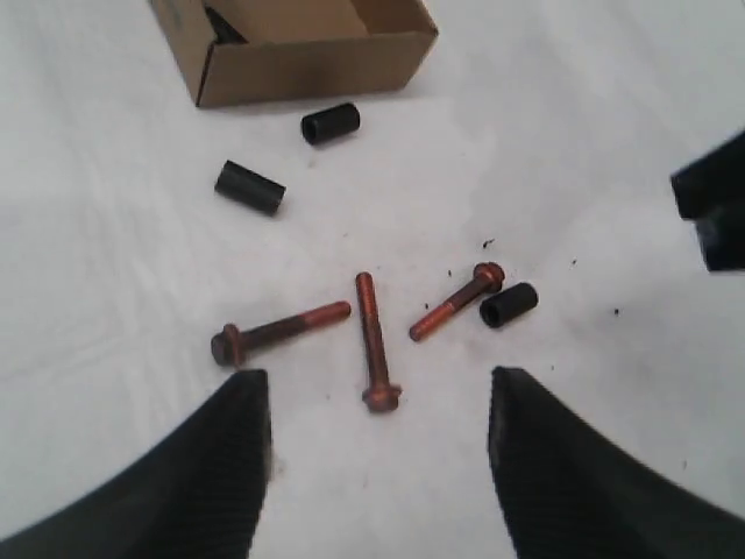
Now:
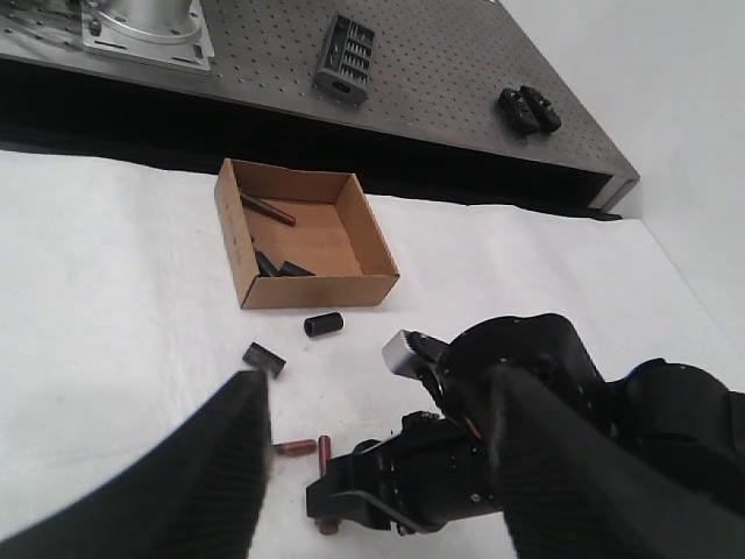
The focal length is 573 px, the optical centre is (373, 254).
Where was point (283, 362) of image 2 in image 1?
[281, 189]
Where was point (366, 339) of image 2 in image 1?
[396, 142]
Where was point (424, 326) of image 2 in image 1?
[475, 117]
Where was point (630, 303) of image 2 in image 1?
[710, 63]
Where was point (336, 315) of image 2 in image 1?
[349, 107]
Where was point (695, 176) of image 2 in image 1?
out of view
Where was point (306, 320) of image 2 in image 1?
[304, 119]
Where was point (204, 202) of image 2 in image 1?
out of view
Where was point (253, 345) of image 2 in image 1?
[228, 165]
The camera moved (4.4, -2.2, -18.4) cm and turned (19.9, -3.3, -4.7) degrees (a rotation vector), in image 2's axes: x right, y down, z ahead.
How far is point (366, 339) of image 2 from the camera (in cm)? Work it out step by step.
Same point in image 1: (396, 142)
Lens distortion: small
Corrected for the turn = (396, 142) rotated by (-19.9, 3.3, 4.7) degrees = (430, 347)
Disparity in x = 430 - 366 = 64 px
Pixels from centre = 430 - 373 = 57 px
Depth = (focal length * move right - pixels from centre * move ahead) / disparity = (573 * 4.4 - 57 * (-18.4)) / 64 = (2521.2 - (-1048.8)) / 64 = 3570 / 64 = 55.8 cm
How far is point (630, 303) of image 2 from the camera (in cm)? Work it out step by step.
Same point in image 1: (710, 63)
Lens distortion: small
Corrected for the turn = (710, 63) rotated by (-19.9, 3.3, 4.7) degrees = (746, 294)
Disparity in x = 746 - 630 = 116 px
Pixels from centre = 746 - 373 = 373 px
Depth = (focal length * move right - pixels from centre * move ahead) / disparity = (573 * 4.4 - 373 * (-18.4)) / 116 = (2521.2 - (-6863.2)) / 116 = 9384.4 / 116 = 80.9 cm
